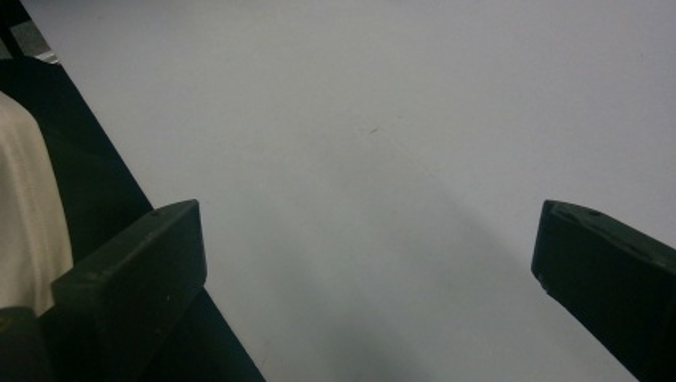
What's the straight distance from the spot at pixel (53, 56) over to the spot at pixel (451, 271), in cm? 30 centimeters.
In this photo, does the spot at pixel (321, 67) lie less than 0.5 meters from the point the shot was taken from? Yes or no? Yes.
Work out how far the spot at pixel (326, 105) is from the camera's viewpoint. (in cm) 22 centimeters.
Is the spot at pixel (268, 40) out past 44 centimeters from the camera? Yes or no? No.
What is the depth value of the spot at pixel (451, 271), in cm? 17 centimeters.
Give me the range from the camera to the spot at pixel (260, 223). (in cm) 18 centimeters.
